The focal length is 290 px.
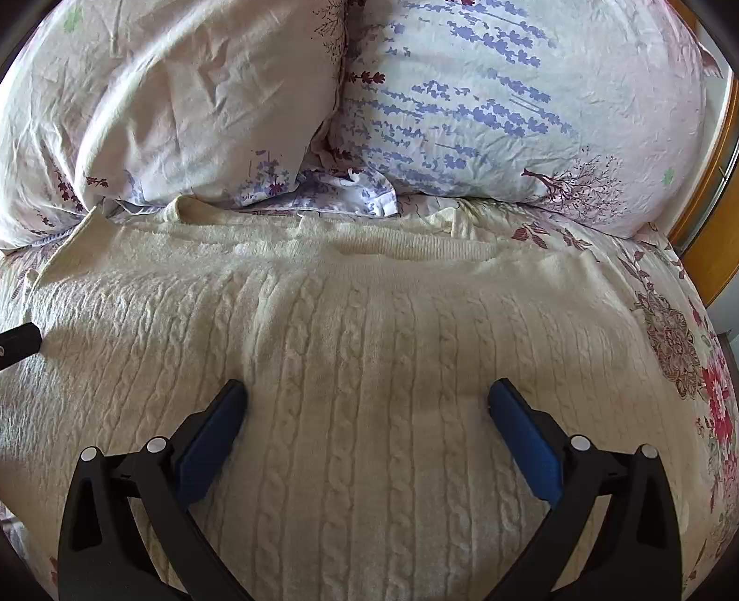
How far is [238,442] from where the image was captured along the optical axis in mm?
81

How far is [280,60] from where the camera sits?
4.58 inches

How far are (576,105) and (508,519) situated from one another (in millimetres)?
237

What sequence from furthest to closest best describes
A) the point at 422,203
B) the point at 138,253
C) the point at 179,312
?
1. the point at 422,203
2. the point at 138,253
3. the point at 179,312

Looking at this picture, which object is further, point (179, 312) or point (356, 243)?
point (356, 243)

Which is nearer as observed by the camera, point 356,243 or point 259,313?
point 259,313

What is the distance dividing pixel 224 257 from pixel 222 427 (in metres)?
0.097

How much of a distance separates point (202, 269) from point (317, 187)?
0.109m

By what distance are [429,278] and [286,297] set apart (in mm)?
70

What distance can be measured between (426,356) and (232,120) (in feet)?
0.535

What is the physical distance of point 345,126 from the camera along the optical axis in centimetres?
18.3

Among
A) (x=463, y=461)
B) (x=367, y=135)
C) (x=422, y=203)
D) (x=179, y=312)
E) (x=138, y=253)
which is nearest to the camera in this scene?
(x=463, y=461)

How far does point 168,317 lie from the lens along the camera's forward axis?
0.101 meters

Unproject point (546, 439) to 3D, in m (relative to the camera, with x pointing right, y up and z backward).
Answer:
(0.050, -0.039, -0.063)

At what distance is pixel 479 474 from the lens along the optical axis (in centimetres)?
8.0

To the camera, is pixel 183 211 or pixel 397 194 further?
pixel 397 194

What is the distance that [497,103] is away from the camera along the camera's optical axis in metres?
0.144

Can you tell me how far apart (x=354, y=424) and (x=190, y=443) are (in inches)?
2.07

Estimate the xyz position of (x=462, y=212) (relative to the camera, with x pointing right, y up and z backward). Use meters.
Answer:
(0.064, 0.061, -0.185)

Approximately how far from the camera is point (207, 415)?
2.85 inches

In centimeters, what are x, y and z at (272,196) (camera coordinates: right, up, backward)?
(-6.7, 7.2, -18.3)

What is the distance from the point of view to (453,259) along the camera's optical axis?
166mm

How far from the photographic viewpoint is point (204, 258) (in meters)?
0.141
